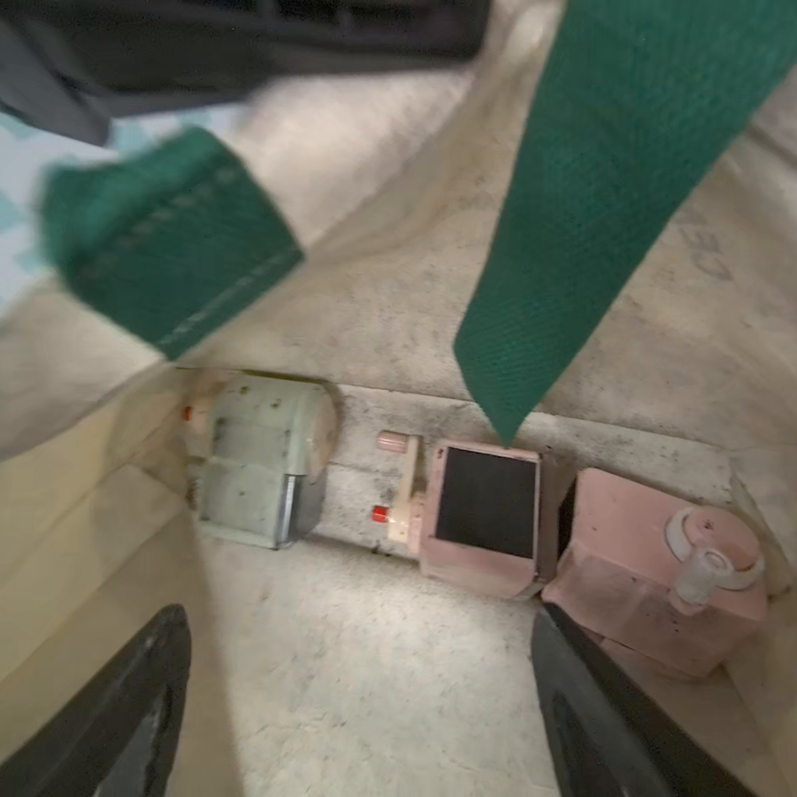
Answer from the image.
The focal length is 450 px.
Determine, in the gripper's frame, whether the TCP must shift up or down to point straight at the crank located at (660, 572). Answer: Down
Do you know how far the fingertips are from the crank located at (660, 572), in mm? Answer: Around 160 millimetres
